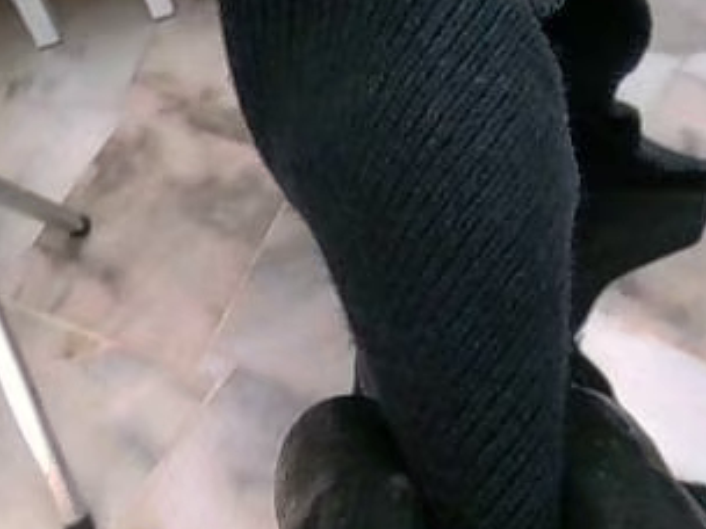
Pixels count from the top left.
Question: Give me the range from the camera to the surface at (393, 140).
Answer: About 0.071 meters.

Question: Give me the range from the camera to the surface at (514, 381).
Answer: About 0.068 meters.

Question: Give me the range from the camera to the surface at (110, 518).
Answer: About 0.891 meters.

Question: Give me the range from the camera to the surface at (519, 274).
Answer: About 0.069 meters.

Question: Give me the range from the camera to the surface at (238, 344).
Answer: About 1.015 meters.

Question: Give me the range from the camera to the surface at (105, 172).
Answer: About 1.271 meters.

